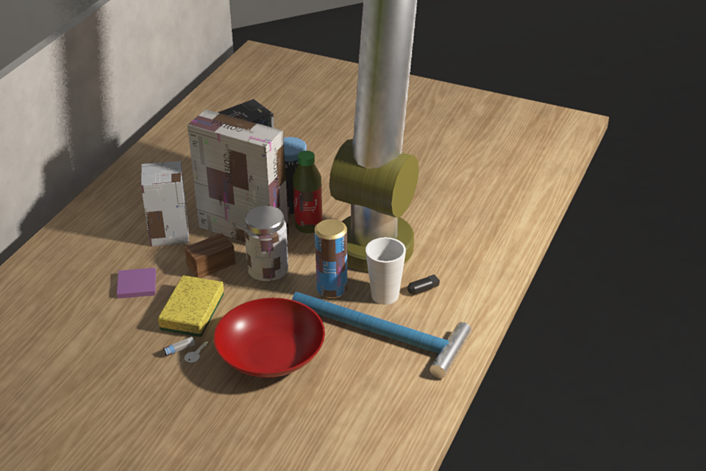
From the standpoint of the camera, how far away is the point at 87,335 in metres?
1.808

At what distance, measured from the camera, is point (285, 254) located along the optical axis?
1898 millimetres

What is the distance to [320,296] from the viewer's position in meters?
1.881

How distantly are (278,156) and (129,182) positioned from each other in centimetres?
40.3

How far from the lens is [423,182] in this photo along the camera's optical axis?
7.046 feet

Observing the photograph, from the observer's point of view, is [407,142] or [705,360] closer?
[407,142]

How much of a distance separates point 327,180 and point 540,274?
1269 millimetres

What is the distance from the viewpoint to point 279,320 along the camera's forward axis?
1813 millimetres

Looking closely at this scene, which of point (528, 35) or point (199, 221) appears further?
point (528, 35)

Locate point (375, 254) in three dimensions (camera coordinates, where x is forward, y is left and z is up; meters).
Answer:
(1.855, -0.038, -0.031)

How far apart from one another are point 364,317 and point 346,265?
101 mm

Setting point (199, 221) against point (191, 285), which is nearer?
point (191, 285)

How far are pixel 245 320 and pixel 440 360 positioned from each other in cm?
32.7

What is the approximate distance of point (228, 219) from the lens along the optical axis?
198.8cm

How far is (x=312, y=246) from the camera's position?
1991mm

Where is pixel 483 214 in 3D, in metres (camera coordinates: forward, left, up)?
(2.063, -0.243, 0.039)

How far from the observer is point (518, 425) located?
2.781 metres
